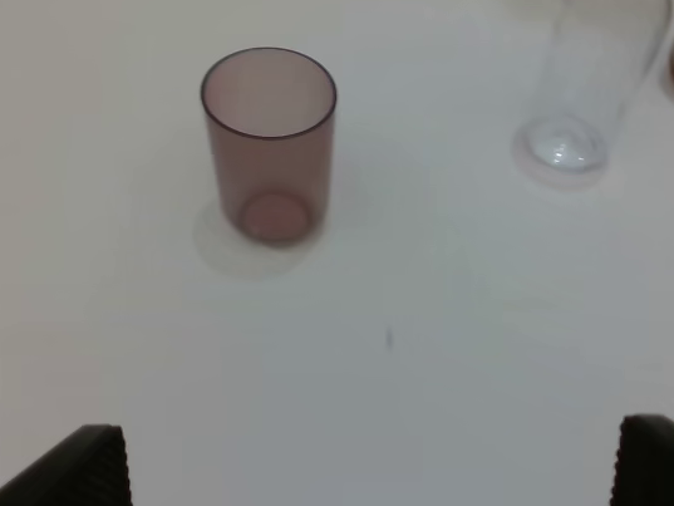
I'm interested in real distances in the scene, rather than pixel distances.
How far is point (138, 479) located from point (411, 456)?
0.121 meters

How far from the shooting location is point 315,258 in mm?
418

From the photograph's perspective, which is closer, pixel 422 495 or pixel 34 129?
pixel 422 495

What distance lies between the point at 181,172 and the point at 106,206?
0.048 meters

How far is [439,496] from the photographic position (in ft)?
1.109

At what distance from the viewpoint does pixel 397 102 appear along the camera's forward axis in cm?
50.5

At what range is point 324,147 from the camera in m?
0.376

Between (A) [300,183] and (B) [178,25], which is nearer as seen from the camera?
(A) [300,183]

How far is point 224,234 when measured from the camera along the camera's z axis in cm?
42.4

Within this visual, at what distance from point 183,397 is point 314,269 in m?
0.099

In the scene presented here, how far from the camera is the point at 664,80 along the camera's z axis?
1.748 feet

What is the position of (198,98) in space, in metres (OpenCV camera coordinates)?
(-0.089, -0.099, 0.493)

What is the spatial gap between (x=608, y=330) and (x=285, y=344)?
0.557 ft

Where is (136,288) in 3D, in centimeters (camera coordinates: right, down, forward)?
(-10.4, 1.8, 39.7)

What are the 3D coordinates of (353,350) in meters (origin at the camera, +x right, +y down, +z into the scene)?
(0.008, 0.049, 0.382)

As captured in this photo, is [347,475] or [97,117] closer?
[347,475]

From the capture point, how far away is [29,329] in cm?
37.8

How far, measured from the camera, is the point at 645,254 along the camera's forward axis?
436 millimetres

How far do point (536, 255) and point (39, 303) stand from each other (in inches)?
10.51

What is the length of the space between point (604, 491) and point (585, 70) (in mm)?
217

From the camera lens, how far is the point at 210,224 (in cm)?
42.8
